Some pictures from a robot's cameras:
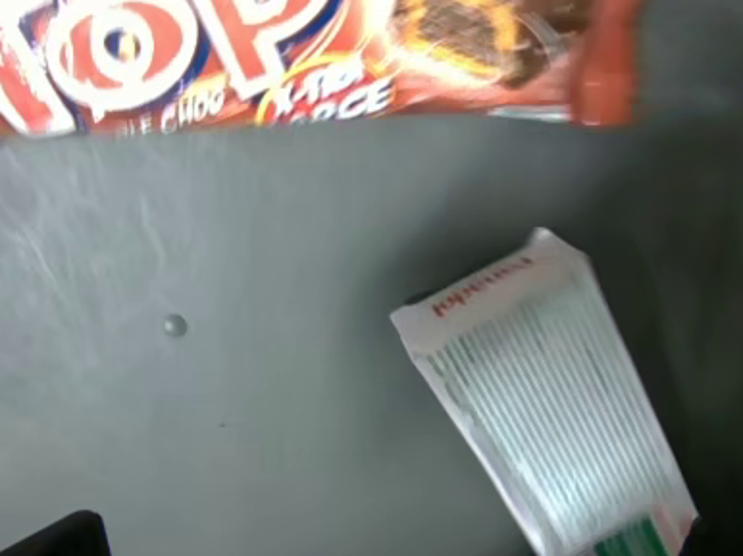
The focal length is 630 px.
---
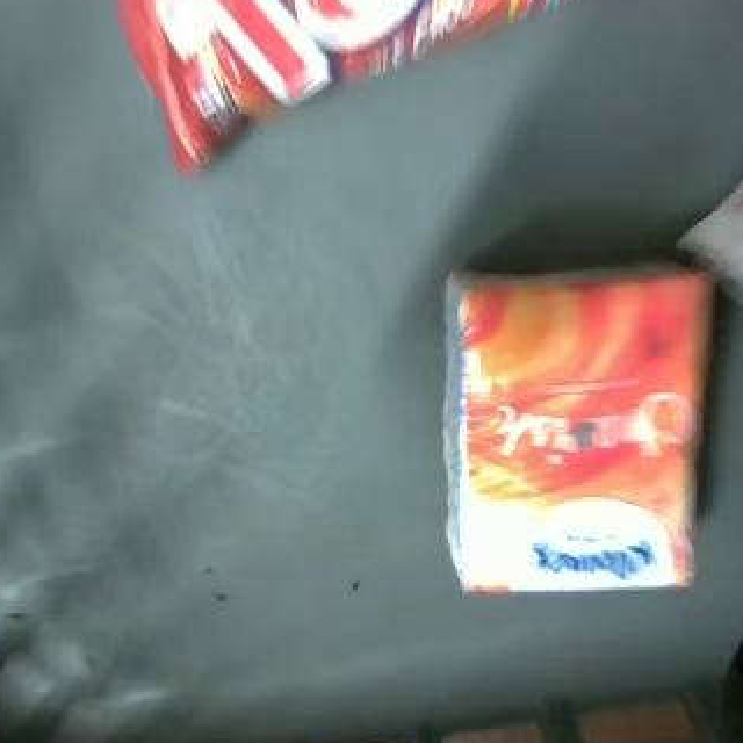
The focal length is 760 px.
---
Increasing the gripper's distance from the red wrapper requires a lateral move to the right.
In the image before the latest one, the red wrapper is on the left.
